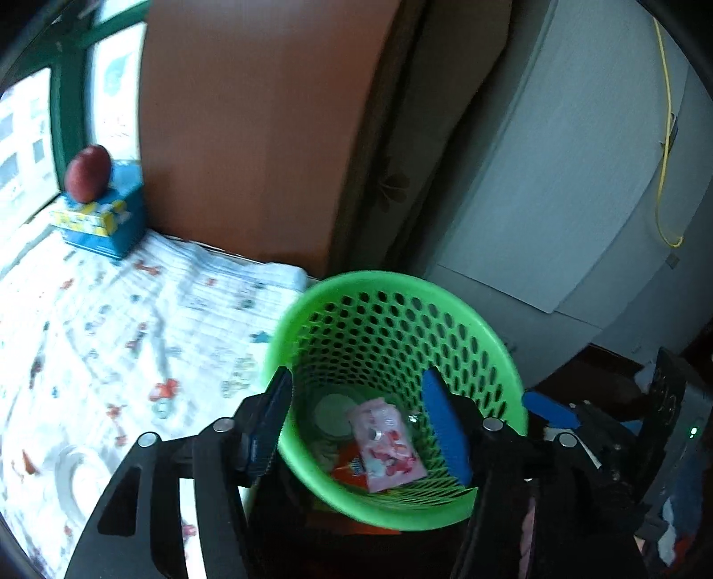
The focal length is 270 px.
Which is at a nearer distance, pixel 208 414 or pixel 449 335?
pixel 208 414

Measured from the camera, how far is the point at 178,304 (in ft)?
0.913

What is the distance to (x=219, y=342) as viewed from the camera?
0.854ft

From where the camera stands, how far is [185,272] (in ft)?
1.009

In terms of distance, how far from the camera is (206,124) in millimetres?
221

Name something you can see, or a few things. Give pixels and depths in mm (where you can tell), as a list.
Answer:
- pink wrapper (388, 446): 334 mm
- red apple (87, 174)
- blue box (112, 218)
- patterned white sheet (112, 334)
- green perforated waste basket (388, 294): 332 mm

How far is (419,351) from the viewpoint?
0.381m

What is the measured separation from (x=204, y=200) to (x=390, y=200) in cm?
40.6

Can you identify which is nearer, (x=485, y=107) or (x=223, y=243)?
(x=223, y=243)

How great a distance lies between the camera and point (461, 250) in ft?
1.775

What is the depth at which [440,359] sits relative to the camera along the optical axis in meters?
0.370

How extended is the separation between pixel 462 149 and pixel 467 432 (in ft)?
1.847

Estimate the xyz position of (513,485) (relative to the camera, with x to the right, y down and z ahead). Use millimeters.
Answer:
(39, 45, 49)

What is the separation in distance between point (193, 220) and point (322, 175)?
20.1 centimetres

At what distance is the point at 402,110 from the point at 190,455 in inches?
22.87

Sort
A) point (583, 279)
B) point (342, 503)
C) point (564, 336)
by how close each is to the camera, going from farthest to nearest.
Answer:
point (564, 336) → point (583, 279) → point (342, 503)

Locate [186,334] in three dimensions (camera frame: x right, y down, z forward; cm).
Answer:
(-18.5, 3.5, 25.6)

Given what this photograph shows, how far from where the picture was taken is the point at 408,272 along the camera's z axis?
0.689 m
